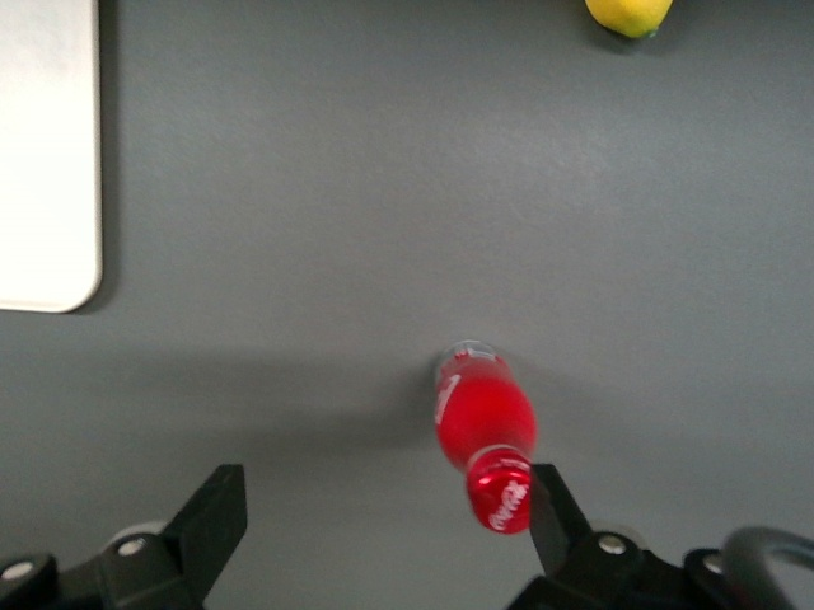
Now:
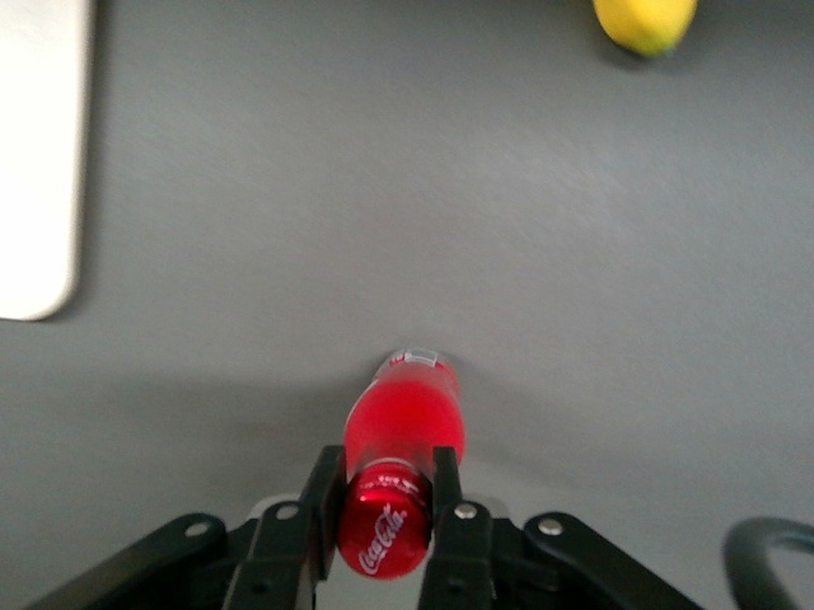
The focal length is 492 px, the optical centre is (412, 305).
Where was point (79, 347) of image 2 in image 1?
[109, 335]
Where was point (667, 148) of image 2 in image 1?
[653, 126]
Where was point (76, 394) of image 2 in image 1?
[110, 378]
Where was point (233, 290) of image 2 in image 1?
[248, 276]
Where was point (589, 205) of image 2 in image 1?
[580, 184]
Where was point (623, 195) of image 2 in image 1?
[612, 173]
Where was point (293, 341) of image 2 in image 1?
[307, 322]
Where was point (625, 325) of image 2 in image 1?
[615, 296]
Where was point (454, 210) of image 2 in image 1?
[453, 193]
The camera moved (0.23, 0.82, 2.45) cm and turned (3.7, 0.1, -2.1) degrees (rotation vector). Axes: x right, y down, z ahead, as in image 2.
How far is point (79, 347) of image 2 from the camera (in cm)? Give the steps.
Same point in image 1: (109, 335)
Lens distortion: small
Without the rotation = (109, 335) rotated by (-3.7, -0.1, 2.1) degrees = (105, 356)
Shift in x = 105 − 79 = 26 px
Pixels from centre = 105 − 412 = -307 px
Depth = (focal length × move right − pixels from centre × move ahead) / shift = (492 × 0.23 − (-307) × 2.45) / 26 = (113.16 − (-752.15)) / 26 = 865.31 / 26 = 33.3 cm
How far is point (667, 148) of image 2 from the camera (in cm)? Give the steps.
Same point in image 1: (653, 126)
Lens distortion: small
Without the rotation = (653, 126) rotated by (-3.7, -0.1, 2.1) degrees = (653, 170)
Shift in y = 170 − 148 = 22 px
Pixels from centre = 170 − 305 = -135 px
Depth = (focal length × move down − pixels from centre × move ahead) / shift = (492 × 0.82 − (-135) × 2.45) / 22 = (403.44 − (-330.75)) / 22 = 734.19 / 22 = 33.4 cm
